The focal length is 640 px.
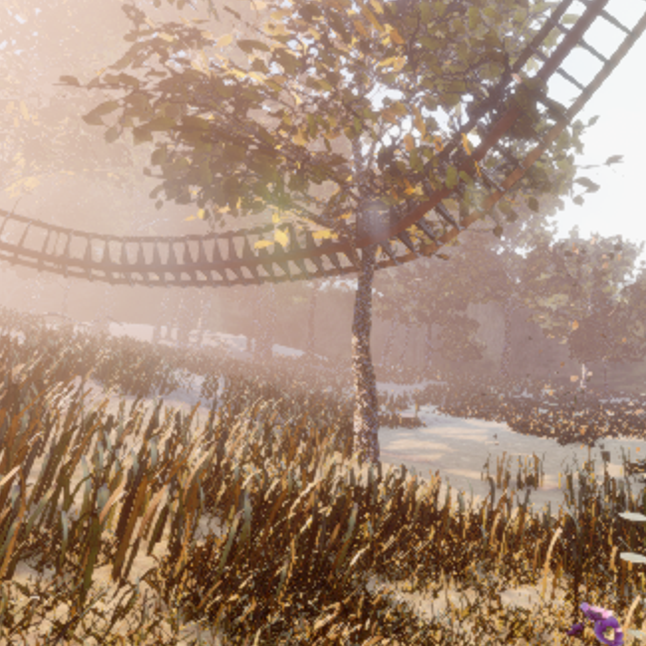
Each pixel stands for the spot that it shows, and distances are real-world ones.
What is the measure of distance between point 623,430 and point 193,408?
82.1ft

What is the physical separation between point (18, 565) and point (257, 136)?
11495 millimetres

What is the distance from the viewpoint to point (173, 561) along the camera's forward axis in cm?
810

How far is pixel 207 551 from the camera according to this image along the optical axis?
8.89 meters

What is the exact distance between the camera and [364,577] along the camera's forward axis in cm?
998

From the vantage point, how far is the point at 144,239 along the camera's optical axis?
98.5 feet

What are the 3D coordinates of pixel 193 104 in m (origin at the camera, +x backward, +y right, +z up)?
(-16.50, -3.25, 5.74)

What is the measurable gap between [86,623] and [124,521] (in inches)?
89.2

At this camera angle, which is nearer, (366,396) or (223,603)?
(223,603)

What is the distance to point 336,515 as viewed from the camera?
39.9 feet

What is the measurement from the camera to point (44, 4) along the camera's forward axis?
42896 millimetres

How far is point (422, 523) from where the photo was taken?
13289mm

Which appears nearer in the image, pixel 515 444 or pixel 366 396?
pixel 366 396

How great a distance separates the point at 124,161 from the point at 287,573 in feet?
147

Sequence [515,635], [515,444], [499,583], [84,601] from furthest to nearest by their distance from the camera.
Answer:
[515,444] > [499,583] > [515,635] > [84,601]

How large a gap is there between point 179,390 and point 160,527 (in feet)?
67.9

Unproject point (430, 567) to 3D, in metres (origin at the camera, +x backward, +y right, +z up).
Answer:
(-10.77, 1.81, -3.75)

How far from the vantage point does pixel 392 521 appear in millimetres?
13652

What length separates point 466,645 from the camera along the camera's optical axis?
812 centimetres

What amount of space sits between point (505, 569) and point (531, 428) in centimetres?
2180

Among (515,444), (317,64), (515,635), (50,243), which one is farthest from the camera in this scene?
(50,243)

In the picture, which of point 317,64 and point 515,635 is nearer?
point 515,635

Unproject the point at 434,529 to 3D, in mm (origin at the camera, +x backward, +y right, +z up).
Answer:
(-13261, 2323, -3941)
